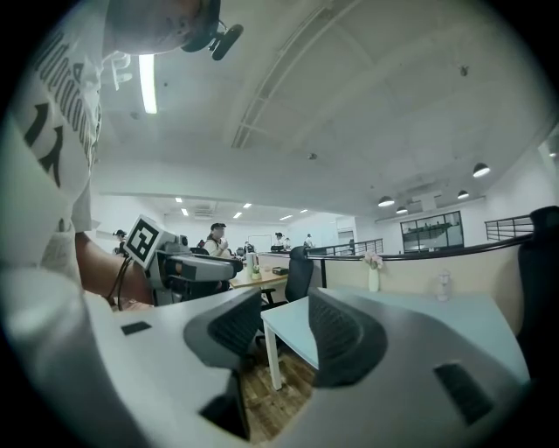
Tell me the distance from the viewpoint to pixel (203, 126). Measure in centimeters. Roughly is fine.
196 centimeters
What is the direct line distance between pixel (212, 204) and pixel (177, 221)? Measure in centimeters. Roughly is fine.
211 centimeters
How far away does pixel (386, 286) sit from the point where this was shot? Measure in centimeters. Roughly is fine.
77 centimeters
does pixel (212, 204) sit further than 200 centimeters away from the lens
yes
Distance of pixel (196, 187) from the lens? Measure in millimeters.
2152 millimeters
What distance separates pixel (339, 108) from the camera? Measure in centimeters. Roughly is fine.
194 centimeters
